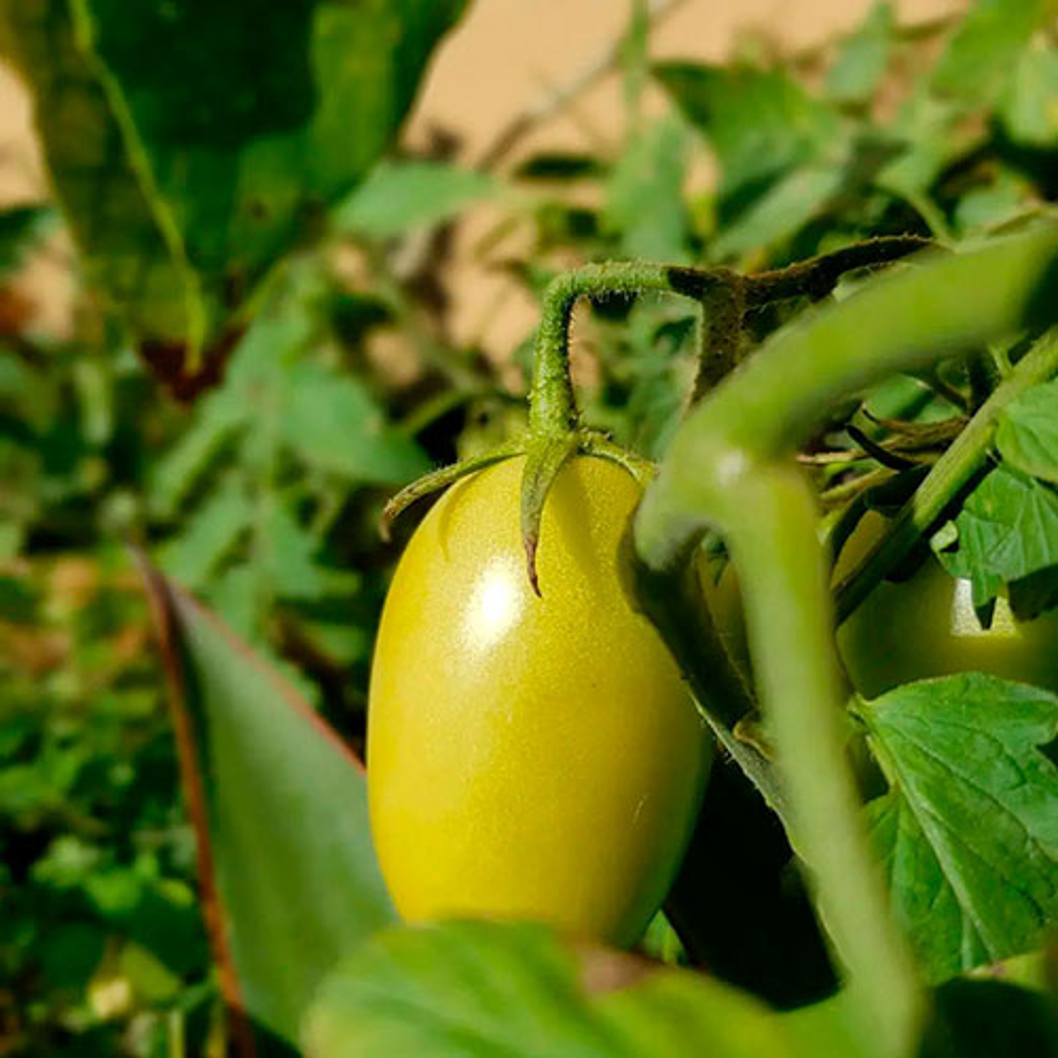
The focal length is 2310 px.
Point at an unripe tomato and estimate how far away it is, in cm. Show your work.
Location: (530, 716)
Edges: (508, 462), (542, 919)
Size in the image = √((542 - 508)² + (919 - 462)²) = 458 px
Real size ≈ 5.3 cm
Distance from the camera = focal length × real size / size in the image = 2310 × 5.3 / 458 = 26.7 cm
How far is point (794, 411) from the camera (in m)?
0.199
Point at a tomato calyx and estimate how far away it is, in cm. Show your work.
Location: (534, 479)
Edges: (384, 511), (648, 460)
Size in the image = √((648 - 384)² + (511 - 460)²) = 269 px
Real size ≈ 3.2 cm
Distance from the camera = focal length × real size / size in the image = 2310 × 3.2 / 269 = 27.5 cm
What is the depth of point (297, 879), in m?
0.342
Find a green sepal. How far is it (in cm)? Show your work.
Location: (540, 487)
Edges: (536, 593), (551, 434)
Size in the image = √((551 - 536)² + (593 - 434)²) = 160 px
Real size ≈ 1.9 cm
Distance from the camera = focal length × real size / size in the image = 2310 × 1.9 / 160 = 27.4 cm
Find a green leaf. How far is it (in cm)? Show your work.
Location: (265, 819)
Edges: (155, 574), (295, 1044)
Size in the image = √((295 - 155)² + (1044 - 574)²) = 490 px
Real size ≈ 7.3 cm
Distance from the camera = focal length × real size / size in the image = 2310 × 7.3 / 490 = 34.4 cm
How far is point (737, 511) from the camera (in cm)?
19.8
